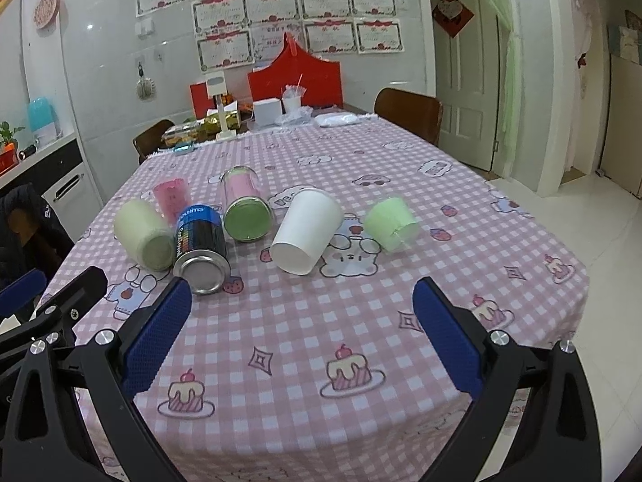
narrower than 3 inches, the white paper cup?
yes

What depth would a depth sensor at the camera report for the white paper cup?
11.9 inches

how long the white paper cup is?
4.1 inches

